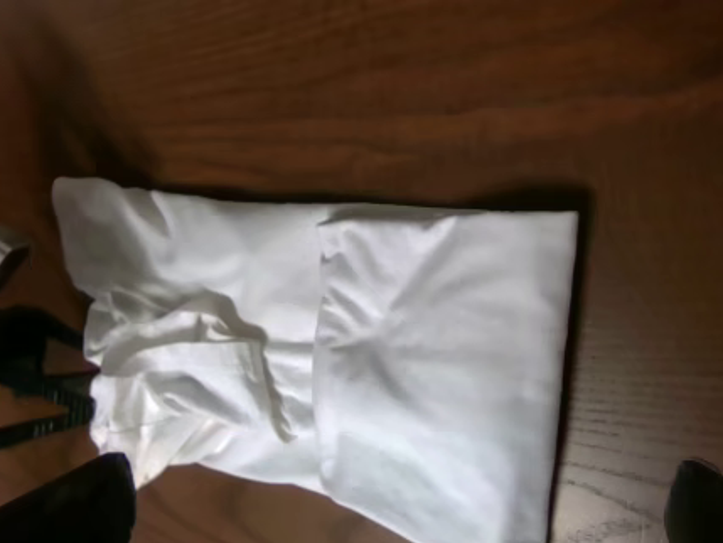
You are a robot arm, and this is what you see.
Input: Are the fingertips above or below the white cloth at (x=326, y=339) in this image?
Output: In the image, the fingertips are below the white cloth at (x=326, y=339).
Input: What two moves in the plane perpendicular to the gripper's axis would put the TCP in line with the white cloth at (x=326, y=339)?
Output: You'd move 1.8in to the left and 3.2in down.
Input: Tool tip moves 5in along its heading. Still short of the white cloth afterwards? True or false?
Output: true
